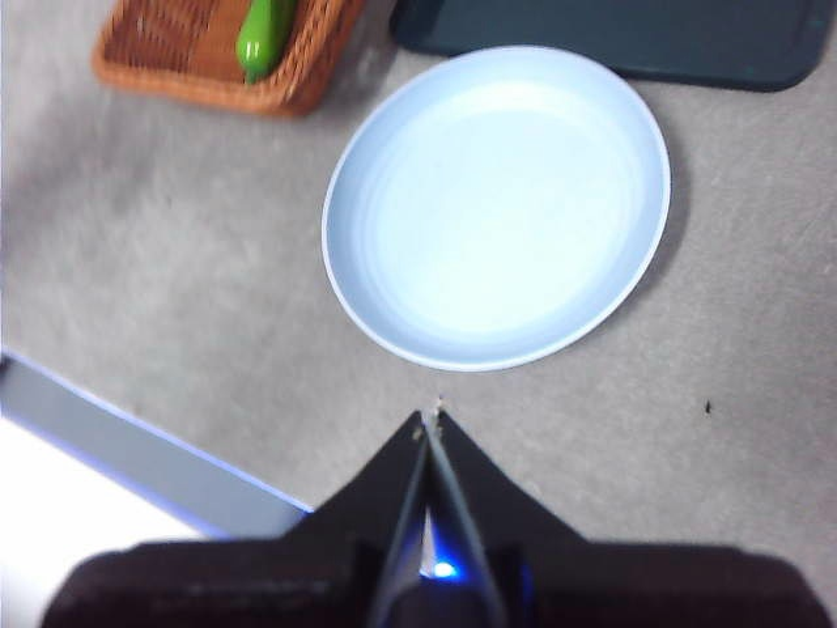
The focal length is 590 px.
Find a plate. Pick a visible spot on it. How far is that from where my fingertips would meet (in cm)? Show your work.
Where the fingertips would meet: pixel (433, 453), depth ~ 12.3 cm
Plate: pixel (495, 209), depth ~ 35.4 cm
Ahead = object depth - fingertip depth = 35.4 - 12.3 = 23.1 cm
Right of the fingertips ~ 3.9 cm
Down from the fingertips ~ -9.1 cm
Total distance = sqrt(ahead**2 + right**2 + down**2) = sqrt(23.1**2 + 3.9**2 + (-9.1)**2) = 25.1 cm
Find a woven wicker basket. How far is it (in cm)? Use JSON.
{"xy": [158, 46], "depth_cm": 45.9}
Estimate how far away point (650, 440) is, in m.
0.290
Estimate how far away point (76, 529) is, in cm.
38.6
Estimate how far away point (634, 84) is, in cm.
35.0
